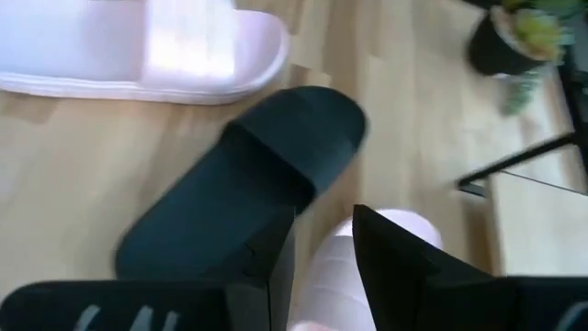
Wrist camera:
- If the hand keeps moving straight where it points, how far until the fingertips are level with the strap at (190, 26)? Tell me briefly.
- 16.0 cm or so.
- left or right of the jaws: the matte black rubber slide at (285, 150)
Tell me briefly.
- My answer: left.
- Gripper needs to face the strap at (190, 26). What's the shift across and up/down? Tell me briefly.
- That's 9.7 cm to the left and 7.7 cm up.
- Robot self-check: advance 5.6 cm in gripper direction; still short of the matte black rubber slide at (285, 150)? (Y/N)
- Y
